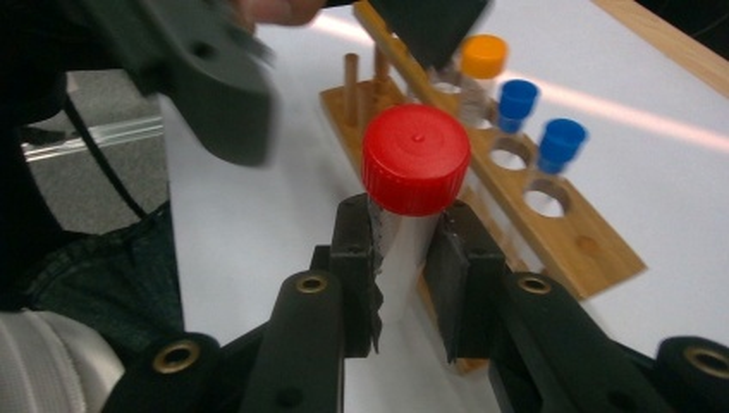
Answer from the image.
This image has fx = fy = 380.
I want to know how far the spot at pixel (676, 262) is from the camera. [centimetres] 25.2
I'm trying to figure out if the spot at pixel (329, 226) or the spot at pixel (49, 162) is closer to the camera. Which? spot at pixel (329, 226)
Please tell me the depth of the spot at pixel (501, 80) as seen from the camera. [centimetres] 36.1
Find the distance between the spot at pixel (184, 229) and the camera. [centimetres] 25.6
Report the depth value at the spot at pixel (148, 159). [centimetres] 111.7
Distance of the spot at pixel (403, 236) from the lens (centimetres)? 7.4
